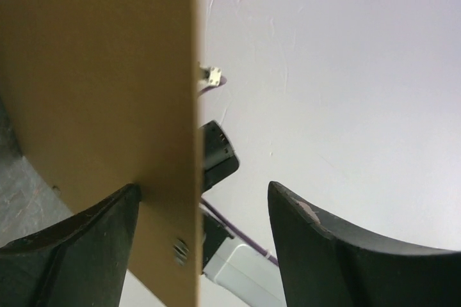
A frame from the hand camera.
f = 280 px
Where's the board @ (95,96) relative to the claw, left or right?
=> left
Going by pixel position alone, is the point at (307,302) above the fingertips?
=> no
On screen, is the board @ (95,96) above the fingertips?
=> yes
